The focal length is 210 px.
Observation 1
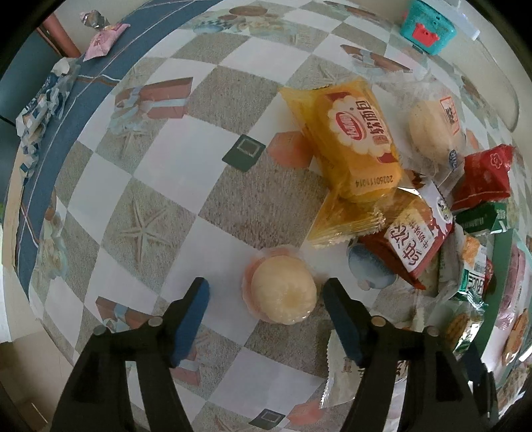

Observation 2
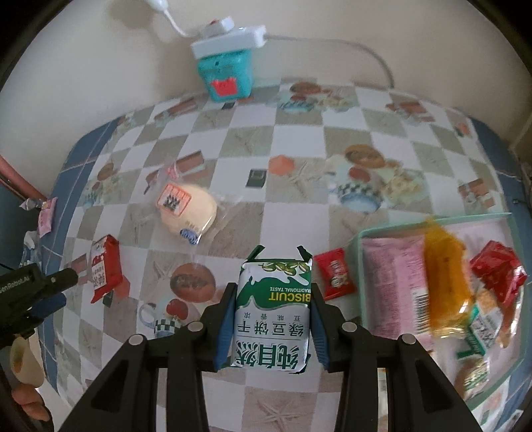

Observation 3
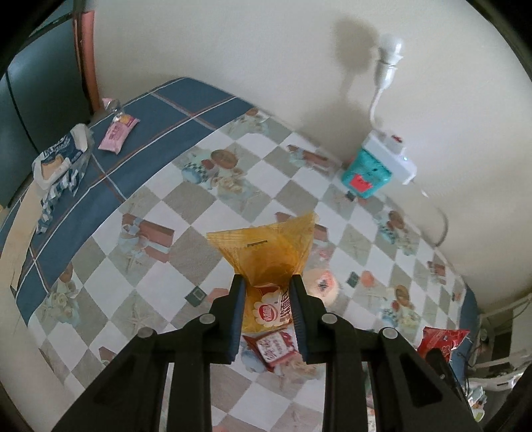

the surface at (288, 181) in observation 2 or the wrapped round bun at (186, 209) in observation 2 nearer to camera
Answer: The wrapped round bun at (186, 209) in observation 2.
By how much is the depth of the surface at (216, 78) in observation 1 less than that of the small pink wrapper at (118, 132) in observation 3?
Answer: 150 millimetres.
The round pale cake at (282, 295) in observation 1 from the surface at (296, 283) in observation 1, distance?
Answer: 10 millimetres.
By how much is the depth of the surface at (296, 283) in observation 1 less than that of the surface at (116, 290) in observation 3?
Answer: 106 millimetres.
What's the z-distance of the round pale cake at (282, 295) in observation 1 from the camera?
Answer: 107 millimetres.
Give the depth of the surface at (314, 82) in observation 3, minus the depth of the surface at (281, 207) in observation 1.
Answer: 209 millimetres.
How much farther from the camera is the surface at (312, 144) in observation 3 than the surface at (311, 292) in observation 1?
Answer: 320 millimetres.
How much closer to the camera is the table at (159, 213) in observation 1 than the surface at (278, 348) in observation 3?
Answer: 92 millimetres.
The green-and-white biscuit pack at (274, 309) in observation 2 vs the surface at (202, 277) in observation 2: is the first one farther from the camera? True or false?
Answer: False.
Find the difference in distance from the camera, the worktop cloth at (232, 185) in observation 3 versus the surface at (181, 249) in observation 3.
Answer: 64 millimetres.
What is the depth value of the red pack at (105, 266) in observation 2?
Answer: 183 millimetres.
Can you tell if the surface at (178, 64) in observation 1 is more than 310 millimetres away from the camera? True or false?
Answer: False.
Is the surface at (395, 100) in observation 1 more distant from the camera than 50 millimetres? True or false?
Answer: True.
